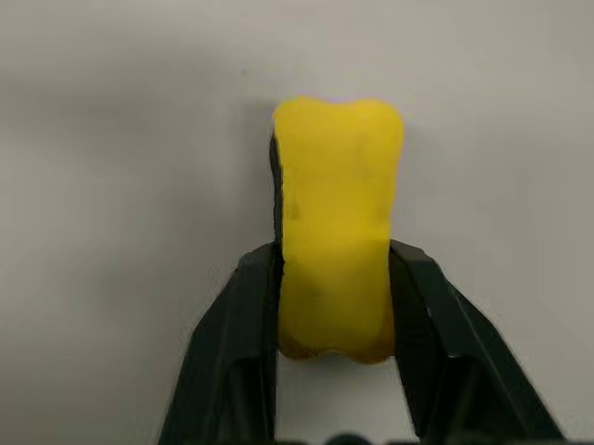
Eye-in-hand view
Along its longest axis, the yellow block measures 6 cm.
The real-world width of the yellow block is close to 3 cm.
